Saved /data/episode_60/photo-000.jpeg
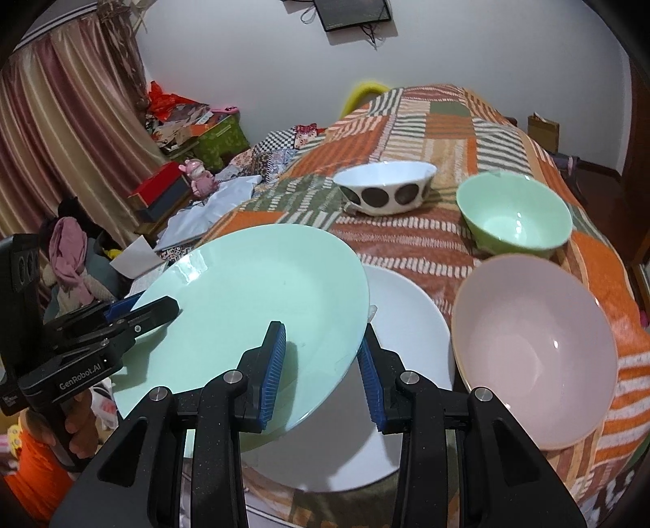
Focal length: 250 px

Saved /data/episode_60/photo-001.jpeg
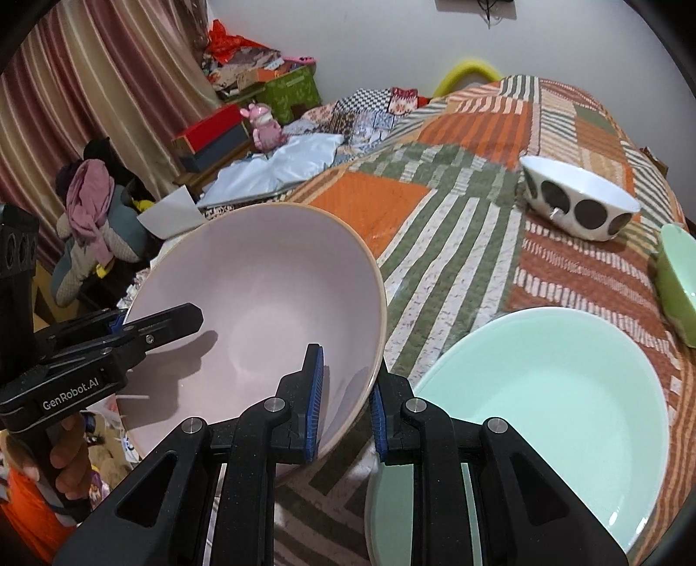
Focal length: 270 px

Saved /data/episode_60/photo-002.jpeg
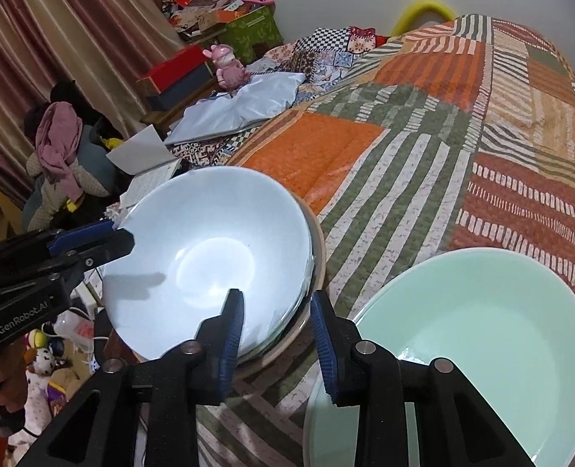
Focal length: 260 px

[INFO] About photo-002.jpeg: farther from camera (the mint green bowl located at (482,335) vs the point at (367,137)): the point at (367,137)
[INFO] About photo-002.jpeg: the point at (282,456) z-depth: 11.3 cm
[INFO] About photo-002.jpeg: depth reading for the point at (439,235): 16.8 cm
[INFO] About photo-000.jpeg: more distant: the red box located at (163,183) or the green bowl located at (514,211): the red box
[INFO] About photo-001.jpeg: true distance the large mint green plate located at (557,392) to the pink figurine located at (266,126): 107.5 cm
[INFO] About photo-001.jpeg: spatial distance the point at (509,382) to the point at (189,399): 18.8 cm
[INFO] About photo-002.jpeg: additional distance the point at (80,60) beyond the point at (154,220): 70.1 cm
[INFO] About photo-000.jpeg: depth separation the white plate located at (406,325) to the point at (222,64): 108.1 cm
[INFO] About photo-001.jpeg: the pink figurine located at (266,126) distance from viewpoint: 84.9 cm
